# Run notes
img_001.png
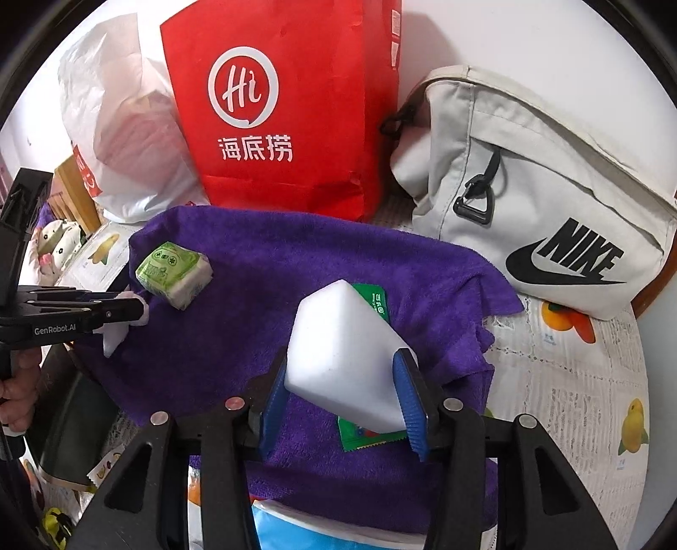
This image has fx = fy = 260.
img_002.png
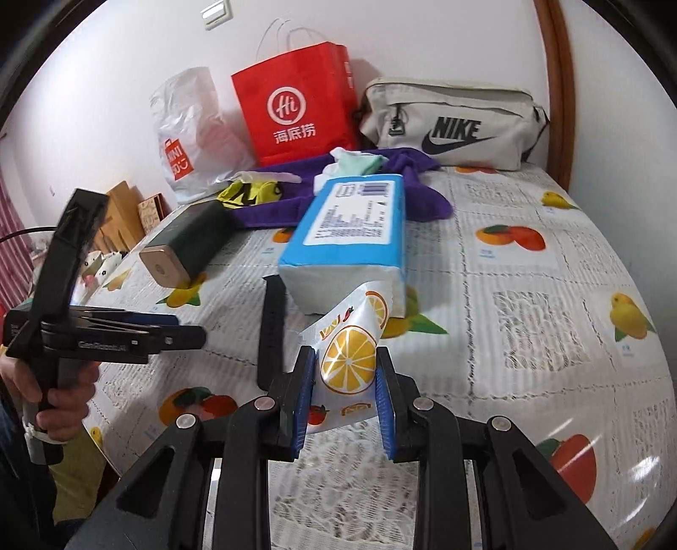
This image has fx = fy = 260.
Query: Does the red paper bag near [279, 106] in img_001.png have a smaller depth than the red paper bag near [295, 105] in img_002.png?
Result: Yes
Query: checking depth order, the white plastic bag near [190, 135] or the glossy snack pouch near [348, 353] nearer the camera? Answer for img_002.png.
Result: The glossy snack pouch
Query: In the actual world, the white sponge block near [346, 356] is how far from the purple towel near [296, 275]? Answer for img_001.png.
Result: Approximately 14.4 centimeters
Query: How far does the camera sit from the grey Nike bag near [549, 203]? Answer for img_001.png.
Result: Approximately 14.4 centimeters
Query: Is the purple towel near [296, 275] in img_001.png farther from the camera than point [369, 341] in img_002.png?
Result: Yes
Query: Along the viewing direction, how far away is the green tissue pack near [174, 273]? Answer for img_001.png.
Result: Approximately 19.7 centimeters
